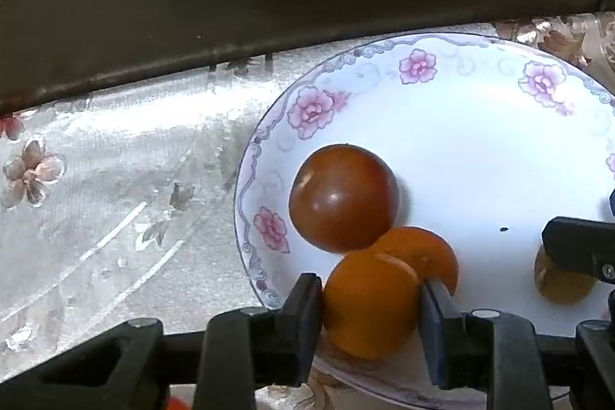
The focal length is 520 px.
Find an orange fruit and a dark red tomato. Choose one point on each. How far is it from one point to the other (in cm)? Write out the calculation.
Orange fruit: at (369, 297), depth: about 13.4 cm
Dark red tomato: at (342, 204), depth: about 18.1 cm
Offset in the image plane: about 2.4 cm
Depth offset = 18.1 - 13.4 = 4.7 cm
Straight-line distance = sqrt(offset in the image plane^2 + depth offset^2) = sqrt(2.4^2 + 4.7^2) = 5.3 cm
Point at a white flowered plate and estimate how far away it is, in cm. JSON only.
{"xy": [496, 139], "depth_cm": 23.8}
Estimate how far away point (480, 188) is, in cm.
22.3
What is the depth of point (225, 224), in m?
0.220
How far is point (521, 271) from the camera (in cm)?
19.8
